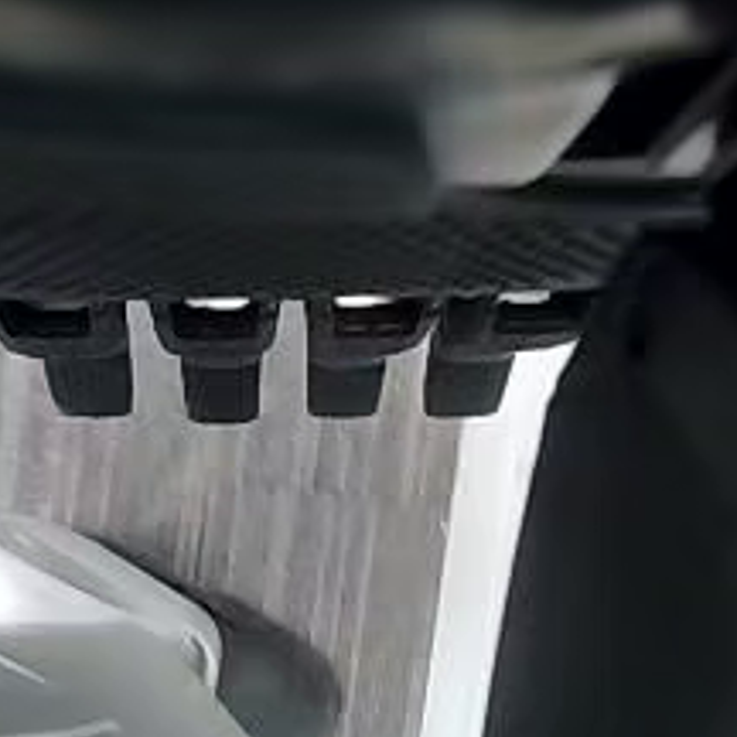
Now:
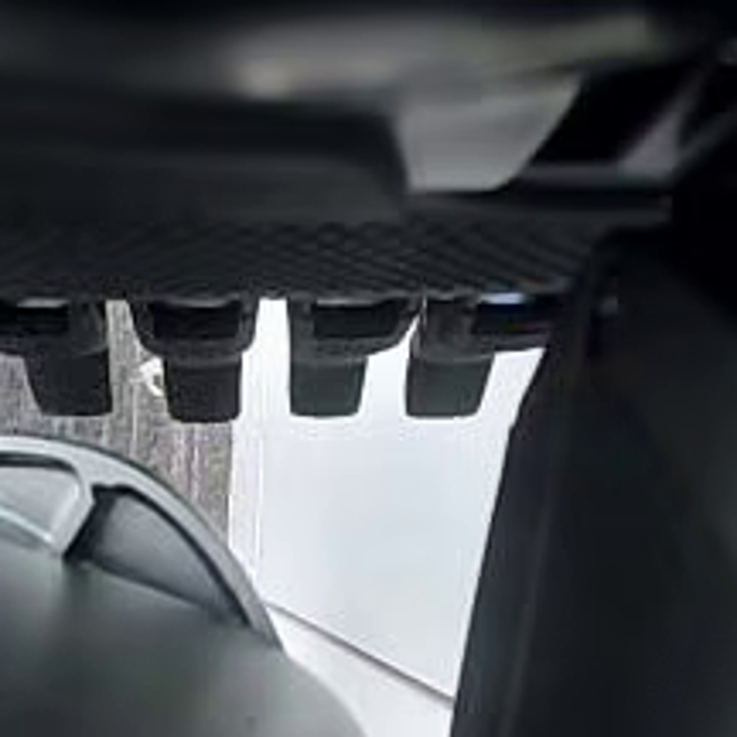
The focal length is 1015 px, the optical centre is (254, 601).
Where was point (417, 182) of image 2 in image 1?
on the gripper
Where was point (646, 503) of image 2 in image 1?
on the gripper
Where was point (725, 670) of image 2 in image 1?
on the gripper
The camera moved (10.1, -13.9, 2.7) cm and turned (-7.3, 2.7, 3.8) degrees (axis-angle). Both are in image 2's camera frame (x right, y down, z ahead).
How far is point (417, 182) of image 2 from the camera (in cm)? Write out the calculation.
In image 1: it moves with the camera, so can't triangulate
Depth ~ 5.4 cm
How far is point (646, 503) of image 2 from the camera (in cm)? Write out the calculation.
In image 1: it moves with the camera, so can't triangulate
Depth ~ 4.9 cm
